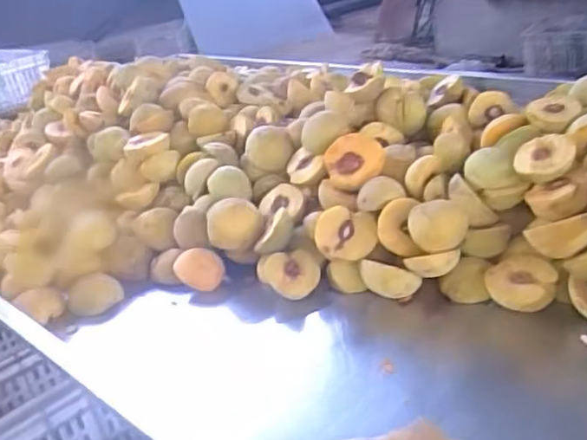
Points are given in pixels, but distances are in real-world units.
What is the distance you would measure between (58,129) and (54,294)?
0.438 meters

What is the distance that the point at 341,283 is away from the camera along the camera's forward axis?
30.49 inches

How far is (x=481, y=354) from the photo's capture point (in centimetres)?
64.1

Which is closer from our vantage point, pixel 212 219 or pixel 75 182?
pixel 212 219

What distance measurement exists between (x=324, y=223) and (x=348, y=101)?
0.762 feet

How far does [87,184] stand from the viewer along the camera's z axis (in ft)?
3.376

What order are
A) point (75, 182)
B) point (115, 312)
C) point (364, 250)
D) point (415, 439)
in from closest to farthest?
point (415, 439) < point (364, 250) < point (115, 312) < point (75, 182)

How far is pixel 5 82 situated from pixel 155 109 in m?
0.954

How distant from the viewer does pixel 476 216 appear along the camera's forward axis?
72.4cm

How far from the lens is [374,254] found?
0.738m

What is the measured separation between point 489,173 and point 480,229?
6.5 cm

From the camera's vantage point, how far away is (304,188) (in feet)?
2.896

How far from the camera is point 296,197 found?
2.813ft

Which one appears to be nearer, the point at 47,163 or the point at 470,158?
the point at 470,158

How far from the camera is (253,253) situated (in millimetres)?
831

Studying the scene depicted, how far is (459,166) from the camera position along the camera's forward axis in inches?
30.03

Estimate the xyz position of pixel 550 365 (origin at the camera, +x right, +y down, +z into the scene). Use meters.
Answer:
(0.248, 0.141, 0.607)

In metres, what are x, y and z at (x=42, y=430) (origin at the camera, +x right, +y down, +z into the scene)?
(-0.335, 0.283, 0.866)

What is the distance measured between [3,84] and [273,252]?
1338mm

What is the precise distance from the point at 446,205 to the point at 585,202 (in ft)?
0.464

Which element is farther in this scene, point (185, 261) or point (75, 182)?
point (75, 182)

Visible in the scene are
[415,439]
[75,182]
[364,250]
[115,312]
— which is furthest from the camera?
[75,182]

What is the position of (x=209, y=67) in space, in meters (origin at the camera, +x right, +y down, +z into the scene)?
(-0.159, -0.291, 1.217)
